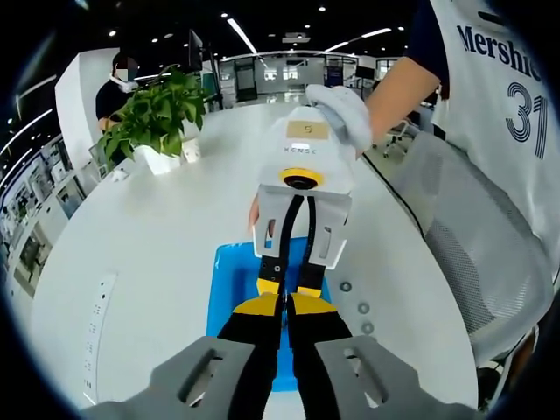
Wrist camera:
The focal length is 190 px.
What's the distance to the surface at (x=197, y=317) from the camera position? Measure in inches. Maybe 7.6 in.
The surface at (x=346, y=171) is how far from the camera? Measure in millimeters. Approximately 114 mm.
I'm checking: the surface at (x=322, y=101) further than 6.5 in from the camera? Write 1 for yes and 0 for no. 0
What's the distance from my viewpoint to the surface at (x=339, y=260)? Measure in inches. 9.9 in or so.
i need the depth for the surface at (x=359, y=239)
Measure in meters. It's 0.277 m away.
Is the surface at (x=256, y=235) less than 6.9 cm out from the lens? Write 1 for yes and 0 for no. 0
